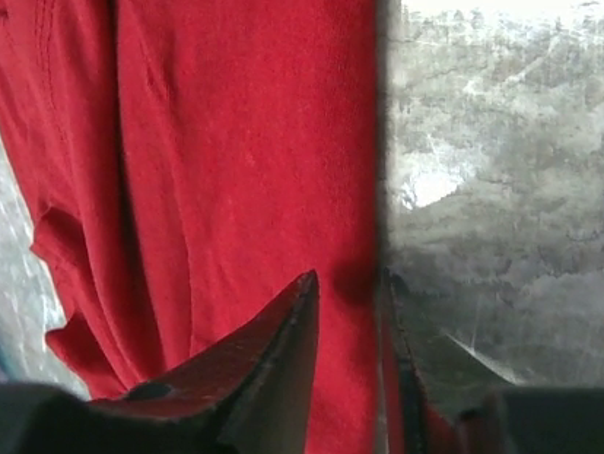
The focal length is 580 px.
Tell me the distance from the viewpoint to the shirt near column 228, row 59. Report lengths in centimeters. Format: JSON -> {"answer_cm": 15.3}
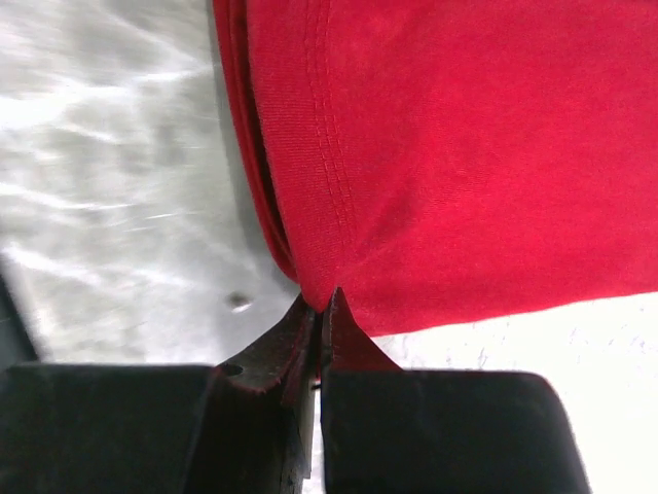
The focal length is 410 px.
Tell me the distance from the viewpoint to the red cloth near column 462, row 154. Report lengths in centimeters. Format: JSON -> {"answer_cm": 15.1}
